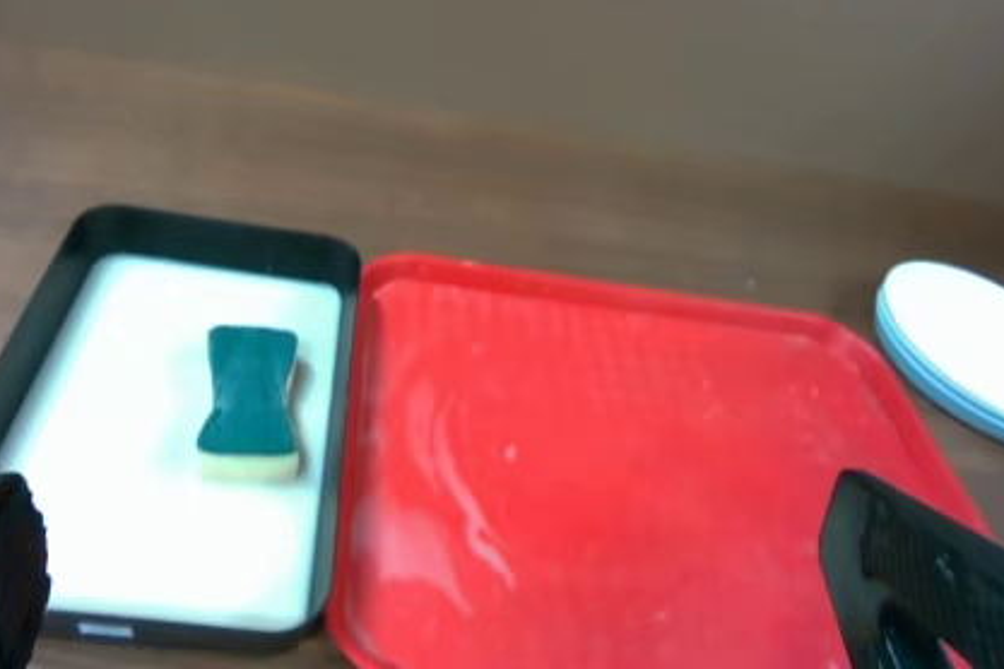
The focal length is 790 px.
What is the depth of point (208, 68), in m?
0.751
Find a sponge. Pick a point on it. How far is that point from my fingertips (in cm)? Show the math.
Where the fingertips would meet: at (426, 514), depth ≈ 9.5 cm
Sponge: at (249, 400), depth ≈ 43.1 cm
Ahead = object depth − fingertip depth = 43.1 − 9.5 = 33.6 cm
Right of the fingertips ≈ -10.1 cm
Down from the fingertips ≈ 5.6 cm
Straight-line distance = √(ahead² + right² + down²) = √(33.6² + (-10.1)² + 5.6²) = 35.5 cm
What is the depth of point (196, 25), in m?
0.724
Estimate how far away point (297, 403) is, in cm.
46.7
